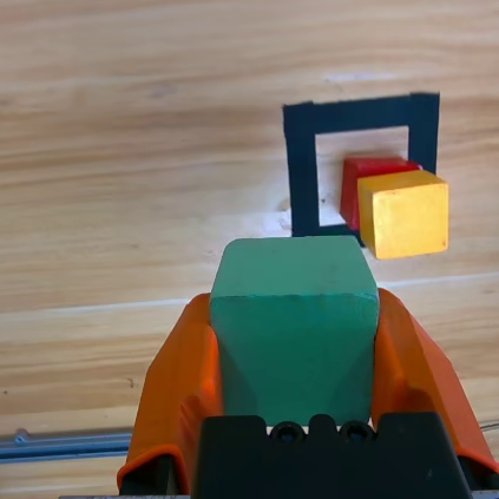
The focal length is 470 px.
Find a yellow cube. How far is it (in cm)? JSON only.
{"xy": [402, 204], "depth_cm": 24.6}
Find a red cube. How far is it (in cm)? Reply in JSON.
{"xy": [359, 166], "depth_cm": 29.1}
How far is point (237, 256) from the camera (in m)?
0.130
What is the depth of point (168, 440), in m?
0.087
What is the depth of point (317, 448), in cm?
7.5
